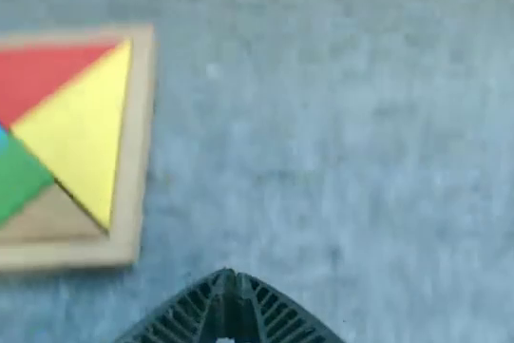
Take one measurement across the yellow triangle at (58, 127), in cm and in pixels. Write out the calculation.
True span ≈ 4.6 cm
Edge pixels: (16, 122), (119, 135)
Span in pixels = √((119 − 16)² + (135 − 122)²) = 104 px
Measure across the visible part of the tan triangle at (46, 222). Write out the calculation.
True span ≈ 2.1 cm
Edge pixels: (45, 190), (48, 240)
Span in pixels = √((48 − 45)² + (240 − 190)²) = 50 px
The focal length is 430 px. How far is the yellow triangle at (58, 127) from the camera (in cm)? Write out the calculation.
Distance = focal length × true span / span in pixels = 430 × 4.6 / 104 = 19.0 cm
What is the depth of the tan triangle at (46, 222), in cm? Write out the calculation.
Distance = focal length × true span / span in pixels = 430 × 2.1 / 50 = 18.1 cm
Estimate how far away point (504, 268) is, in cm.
15.9
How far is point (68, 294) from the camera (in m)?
0.165
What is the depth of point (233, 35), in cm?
21.4
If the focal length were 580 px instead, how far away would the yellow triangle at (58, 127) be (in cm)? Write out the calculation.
Distance = focal length × true span / span in pixels = 580 × 4.6 / 104 = 25.7 cm
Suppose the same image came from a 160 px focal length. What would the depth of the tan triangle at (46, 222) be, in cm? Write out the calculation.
Distance = focal length × true span / span in pixels = 160 × 2.1 / 50 = 6.7 cm
